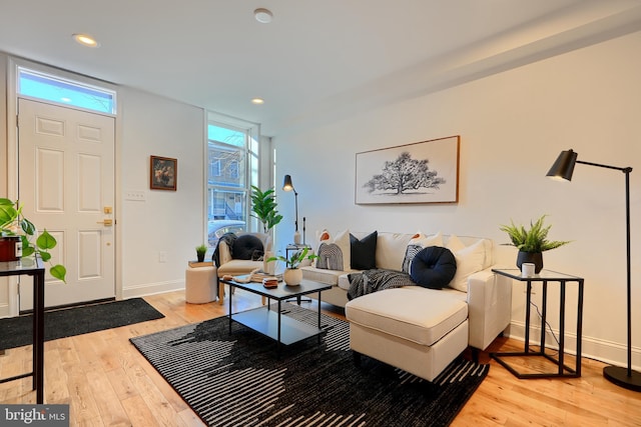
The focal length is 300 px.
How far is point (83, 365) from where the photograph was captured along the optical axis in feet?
6.74

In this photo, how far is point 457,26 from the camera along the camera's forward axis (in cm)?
234

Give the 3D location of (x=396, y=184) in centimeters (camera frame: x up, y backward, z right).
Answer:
(34, -347, 87)

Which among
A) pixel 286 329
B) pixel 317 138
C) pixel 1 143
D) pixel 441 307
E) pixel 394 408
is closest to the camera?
pixel 394 408

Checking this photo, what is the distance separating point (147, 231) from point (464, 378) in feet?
12.3

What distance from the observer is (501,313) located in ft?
7.82

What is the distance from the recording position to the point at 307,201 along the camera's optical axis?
449cm

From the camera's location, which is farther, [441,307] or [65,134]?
[65,134]

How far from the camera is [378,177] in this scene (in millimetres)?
3629

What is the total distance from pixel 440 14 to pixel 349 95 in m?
1.55

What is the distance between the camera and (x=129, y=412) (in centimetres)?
158

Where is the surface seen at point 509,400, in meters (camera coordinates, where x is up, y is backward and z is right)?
(-1.07, -1.72, 1.08)

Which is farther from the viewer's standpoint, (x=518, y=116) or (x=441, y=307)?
(x=518, y=116)

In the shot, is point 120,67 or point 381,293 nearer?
point 381,293

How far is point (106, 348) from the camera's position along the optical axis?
232 cm

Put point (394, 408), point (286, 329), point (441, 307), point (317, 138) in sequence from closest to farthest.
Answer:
point (394, 408) < point (441, 307) < point (286, 329) < point (317, 138)

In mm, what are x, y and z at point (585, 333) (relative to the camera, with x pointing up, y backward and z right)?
(-935, -2340, 2061)

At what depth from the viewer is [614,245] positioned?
2.22m

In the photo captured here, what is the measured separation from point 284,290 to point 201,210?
8.34 feet

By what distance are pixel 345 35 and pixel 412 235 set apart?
2005mm

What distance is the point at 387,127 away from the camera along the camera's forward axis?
3.59 metres

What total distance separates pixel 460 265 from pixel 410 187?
3.69 feet

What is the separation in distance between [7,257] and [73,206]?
2146mm
